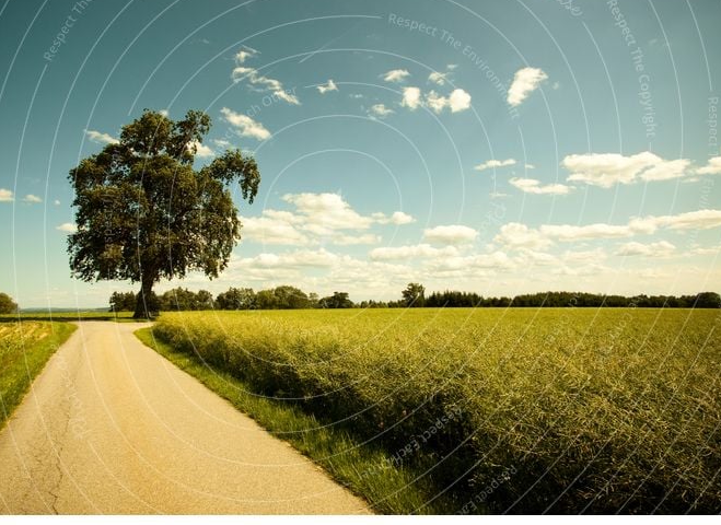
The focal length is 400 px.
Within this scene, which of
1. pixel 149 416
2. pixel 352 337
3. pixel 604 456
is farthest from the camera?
pixel 352 337

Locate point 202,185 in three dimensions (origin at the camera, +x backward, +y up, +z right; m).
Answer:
(-36.89, 7.40, -15.19)

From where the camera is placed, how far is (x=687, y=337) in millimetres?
18167

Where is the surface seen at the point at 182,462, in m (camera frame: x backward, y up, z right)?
(-5.88, -2.99, -2.69)

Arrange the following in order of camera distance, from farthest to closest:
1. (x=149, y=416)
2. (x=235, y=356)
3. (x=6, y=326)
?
(x=6, y=326) > (x=235, y=356) > (x=149, y=416)

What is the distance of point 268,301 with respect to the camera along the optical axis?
72.2 metres

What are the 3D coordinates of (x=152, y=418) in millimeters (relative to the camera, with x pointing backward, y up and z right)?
(-7986, -3204, -4297)

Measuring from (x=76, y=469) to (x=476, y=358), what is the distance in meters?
6.19

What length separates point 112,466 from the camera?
5604mm

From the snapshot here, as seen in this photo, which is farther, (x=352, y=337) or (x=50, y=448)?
(x=352, y=337)

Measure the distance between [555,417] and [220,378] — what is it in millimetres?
9703

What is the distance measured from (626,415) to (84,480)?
658 centimetres

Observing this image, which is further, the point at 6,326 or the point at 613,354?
the point at 6,326

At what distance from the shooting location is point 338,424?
24.6ft

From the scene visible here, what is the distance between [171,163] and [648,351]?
38.1 metres

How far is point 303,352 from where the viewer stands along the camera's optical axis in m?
9.89

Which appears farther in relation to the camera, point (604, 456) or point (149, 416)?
point (149, 416)

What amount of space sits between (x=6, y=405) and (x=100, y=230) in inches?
1208

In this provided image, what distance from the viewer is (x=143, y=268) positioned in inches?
1475

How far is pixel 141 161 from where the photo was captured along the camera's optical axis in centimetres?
3715

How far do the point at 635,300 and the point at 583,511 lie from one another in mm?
5310

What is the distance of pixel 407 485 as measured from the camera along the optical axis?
5.21m

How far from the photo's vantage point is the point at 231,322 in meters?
17.4
